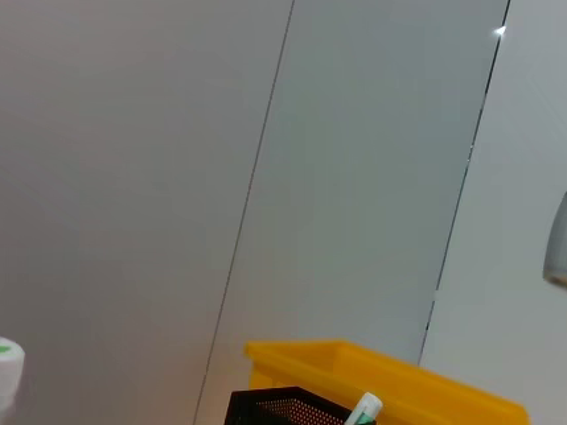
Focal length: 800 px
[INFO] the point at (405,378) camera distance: 0.69 metres
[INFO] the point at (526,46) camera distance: 0.99 metres
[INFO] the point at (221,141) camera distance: 0.64 metres
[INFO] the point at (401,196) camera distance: 0.89 metres
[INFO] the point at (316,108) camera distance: 0.73 metres
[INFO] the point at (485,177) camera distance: 1.00 metres
